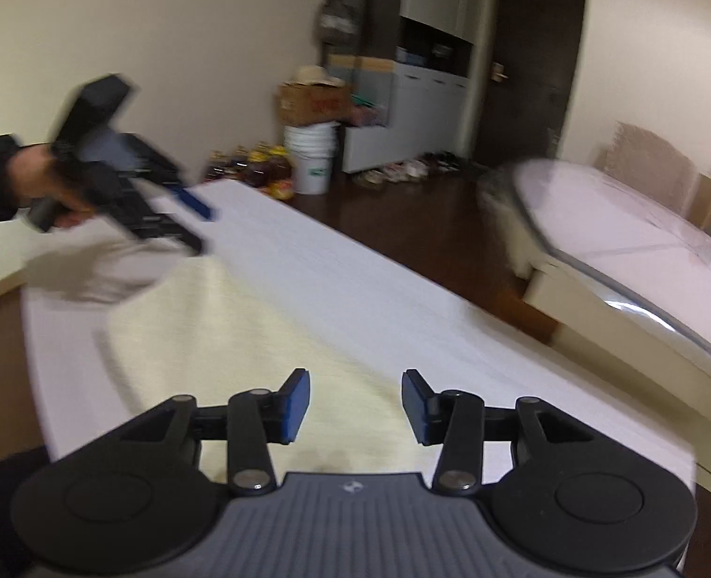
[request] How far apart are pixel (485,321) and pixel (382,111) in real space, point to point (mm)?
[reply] 2260 mm.
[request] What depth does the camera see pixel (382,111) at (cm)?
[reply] 221.8 cm.
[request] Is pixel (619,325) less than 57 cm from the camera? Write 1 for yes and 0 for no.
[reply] 1
